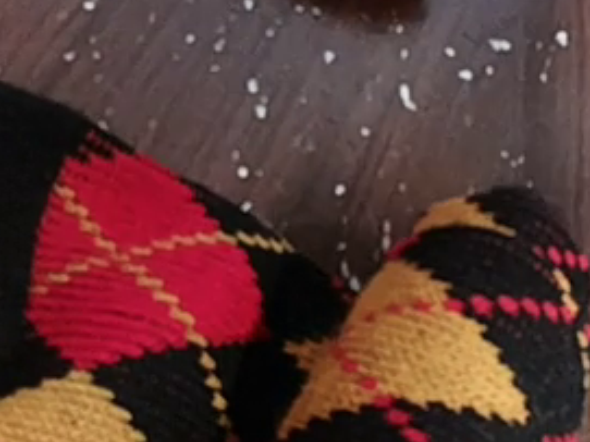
Query: What's the z-distance of the argyle sock located at (118, 388) from the camera? [m] Round it.
Result: 0.09 m
Query: What distance separates the argyle sock located at (118, 388) from the spot at (3, 99)? [m] Round it.
Result: 0.05 m
Query: how far between the spot at (493, 349) and the spot at (351, 129)
[m] Round it.
Result: 0.07 m
Query: Estimate how far from the lens the spot at (99, 153) is. [m] Round it.
Result: 0.11 m
Query: Estimate depth: the spot at (493, 349). [m] Round it.
Result: 0.09 m
Query: How distant is the spot at (99, 153) from the spot at (323, 207)? [m] Round it.
Result: 0.05 m
Query: How far is the spot at (323, 207) from where the picture was taken? [m] Round it.
Result: 0.15 m
